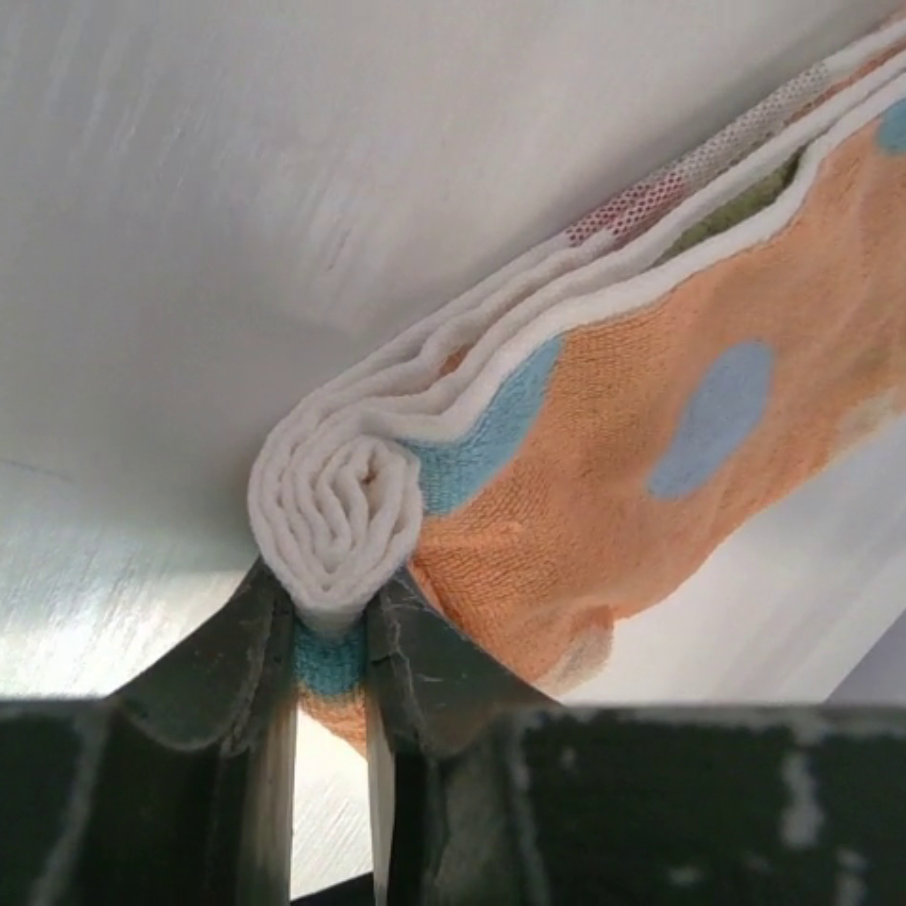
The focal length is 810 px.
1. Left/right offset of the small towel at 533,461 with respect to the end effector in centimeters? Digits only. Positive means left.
-4.0
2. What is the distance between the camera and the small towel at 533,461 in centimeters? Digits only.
16.0
